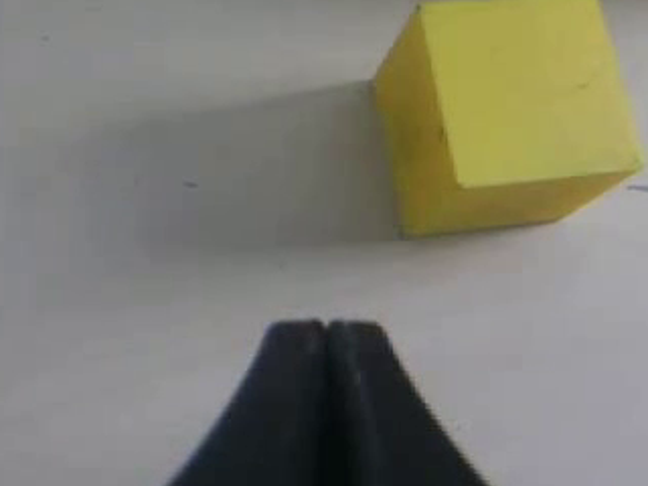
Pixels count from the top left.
width (the yellow cube @ (501,94)) (meters):
0.08
